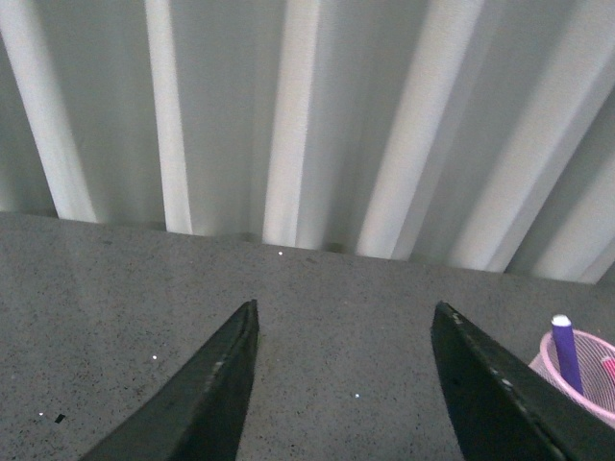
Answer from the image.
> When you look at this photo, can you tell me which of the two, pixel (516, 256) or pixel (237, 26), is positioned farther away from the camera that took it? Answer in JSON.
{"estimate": "pixel (516, 256)"}
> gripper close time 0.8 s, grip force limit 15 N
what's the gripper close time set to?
The gripper close time is set to 0.8 s.
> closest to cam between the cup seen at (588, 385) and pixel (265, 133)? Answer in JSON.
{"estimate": "cup seen at (588, 385)"}
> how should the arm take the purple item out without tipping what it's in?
Grip its exposed upper end and lift it slowly straight up.
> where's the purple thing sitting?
In the pink-and-white container
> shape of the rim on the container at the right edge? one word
Round
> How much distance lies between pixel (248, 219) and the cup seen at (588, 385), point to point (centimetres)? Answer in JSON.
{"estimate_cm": 47.0}
